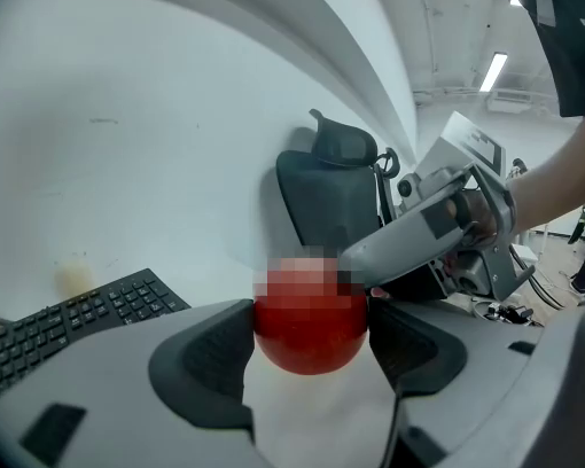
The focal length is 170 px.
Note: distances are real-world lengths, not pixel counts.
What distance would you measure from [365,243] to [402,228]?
23mm

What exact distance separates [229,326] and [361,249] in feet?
0.25

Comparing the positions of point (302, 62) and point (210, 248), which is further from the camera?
point (302, 62)

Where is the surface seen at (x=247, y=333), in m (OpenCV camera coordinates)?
(-0.024, 0.052, 0.085)

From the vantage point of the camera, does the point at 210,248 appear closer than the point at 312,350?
No

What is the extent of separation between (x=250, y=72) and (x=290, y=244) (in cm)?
52.0

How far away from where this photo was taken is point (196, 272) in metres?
0.35

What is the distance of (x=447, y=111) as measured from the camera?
7.977 feet

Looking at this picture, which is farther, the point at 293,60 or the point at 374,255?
the point at 293,60

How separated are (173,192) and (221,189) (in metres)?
0.10

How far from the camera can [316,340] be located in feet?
0.25

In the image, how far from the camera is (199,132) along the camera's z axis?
30.6cm

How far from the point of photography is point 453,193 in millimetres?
91

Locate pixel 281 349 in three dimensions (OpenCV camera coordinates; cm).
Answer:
(-0.7, 5.9, 8.2)

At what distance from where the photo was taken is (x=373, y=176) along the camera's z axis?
71.1cm

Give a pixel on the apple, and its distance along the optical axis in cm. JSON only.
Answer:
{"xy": [310, 328], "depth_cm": 7.8}

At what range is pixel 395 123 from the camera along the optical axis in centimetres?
116.0

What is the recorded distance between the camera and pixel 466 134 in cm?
9.0
